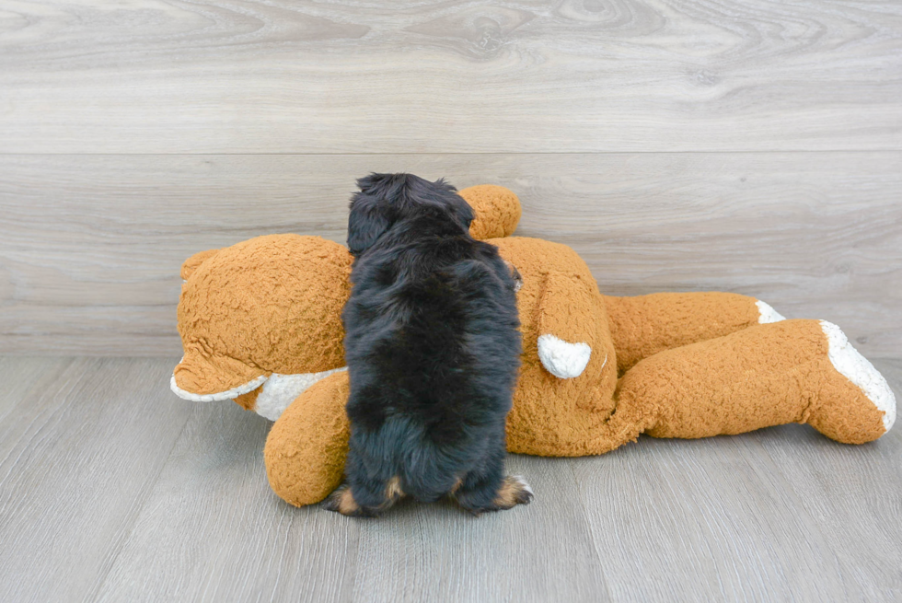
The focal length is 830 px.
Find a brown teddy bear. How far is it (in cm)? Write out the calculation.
Pixel: (563, 356)
Endpoints: (182, 334), (889, 389)
Apparent size = sqrt((889 - 182)^2 + (389 - 334)^2) = 709 px
Real size: about 65.4 cm
Distance from the camera = focal length * real size / apparent size = 830 * 65.4 / 709 = 76.6 cm
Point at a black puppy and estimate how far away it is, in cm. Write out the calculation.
Pixel: (426, 353)
Endpoints: (415, 177), (434, 500)
Apparent size = sqrt((434 - 415)^2 + (500 - 177)^2) = 324 px
Real size: about 25.6 cm
Distance from the camera = focal length * real size / apparent size = 830 * 25.6 / 324 = 65.6 cm
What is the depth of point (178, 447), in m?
0.816
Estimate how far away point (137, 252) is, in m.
0.942
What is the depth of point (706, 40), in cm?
85.7
